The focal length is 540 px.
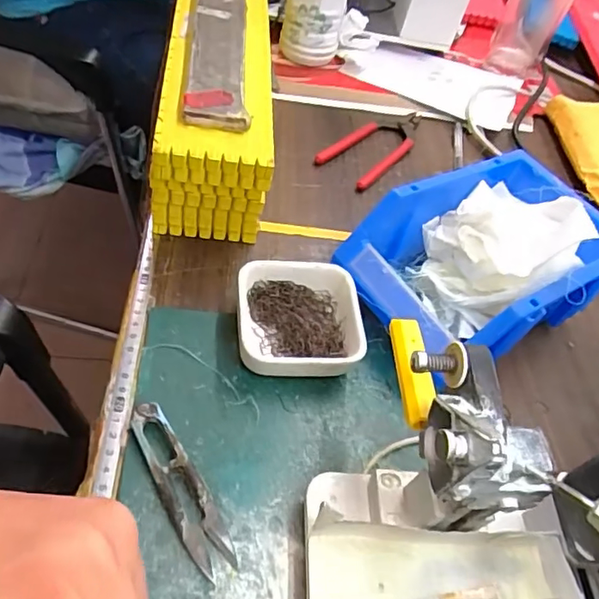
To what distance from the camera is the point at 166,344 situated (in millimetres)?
352

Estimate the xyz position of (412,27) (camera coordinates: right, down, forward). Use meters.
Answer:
(0.130, -0.316, 0.628)

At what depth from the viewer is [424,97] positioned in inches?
23.93

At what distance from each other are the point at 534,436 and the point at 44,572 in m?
0.181

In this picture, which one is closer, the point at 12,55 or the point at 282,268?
the point at 282,268

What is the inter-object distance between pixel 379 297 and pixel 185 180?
0.512ft

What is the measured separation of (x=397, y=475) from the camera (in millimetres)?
297

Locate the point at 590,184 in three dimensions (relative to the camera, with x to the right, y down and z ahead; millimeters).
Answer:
(280, -111, 530)

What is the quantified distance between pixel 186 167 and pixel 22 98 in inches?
19.56

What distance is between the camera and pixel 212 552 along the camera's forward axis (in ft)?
0.925

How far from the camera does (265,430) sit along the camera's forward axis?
1.089 ft

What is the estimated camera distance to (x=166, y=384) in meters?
0.334

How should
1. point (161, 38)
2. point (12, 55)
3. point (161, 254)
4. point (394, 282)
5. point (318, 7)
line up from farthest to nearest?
point (161, 38) → point (12, 55) → point (318, 7) → point (161, 254) → point (394, 282)

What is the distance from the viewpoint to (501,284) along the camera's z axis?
0.376 metres

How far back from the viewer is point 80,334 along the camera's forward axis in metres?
1.087

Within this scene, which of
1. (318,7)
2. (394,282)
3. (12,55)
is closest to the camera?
(394,282)

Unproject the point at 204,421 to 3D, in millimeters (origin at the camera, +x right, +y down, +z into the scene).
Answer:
(-59, 74, 325)

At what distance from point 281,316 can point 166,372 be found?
0.279ft

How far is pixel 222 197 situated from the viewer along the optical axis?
38.3cm

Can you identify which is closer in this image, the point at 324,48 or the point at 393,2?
the point at 324,48

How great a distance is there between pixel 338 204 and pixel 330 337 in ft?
0.544

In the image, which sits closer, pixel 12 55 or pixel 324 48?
pixel 324 48

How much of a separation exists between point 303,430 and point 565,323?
0.239m
